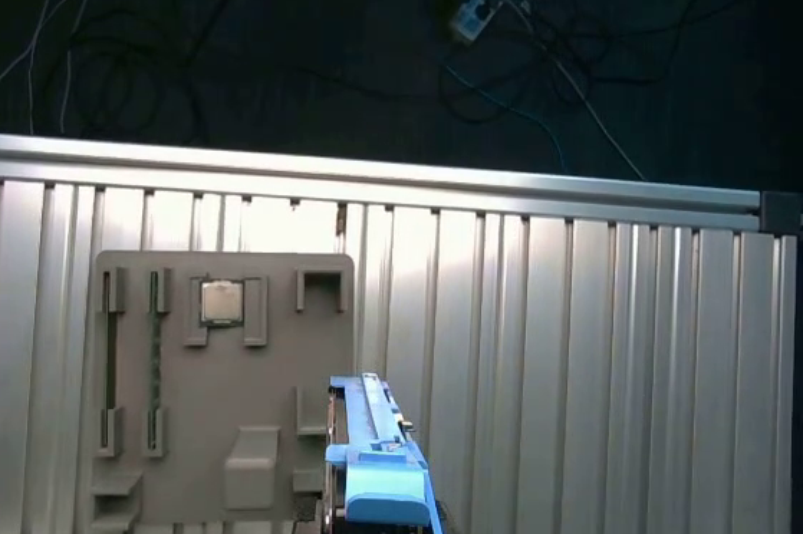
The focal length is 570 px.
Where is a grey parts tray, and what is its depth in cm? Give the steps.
Pixel: (220, 348)
Edges: (218, 253), (218, 520)
Size in pixels = 520 - 253 = 267 px
True size ≈ 21.5 cm
Distance from the camera = focal length × true size / size in pixels = 570 × 21.5 / 267 = 45.9 cm
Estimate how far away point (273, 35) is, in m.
1.31
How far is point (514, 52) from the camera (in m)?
1.35
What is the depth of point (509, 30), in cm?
134.7
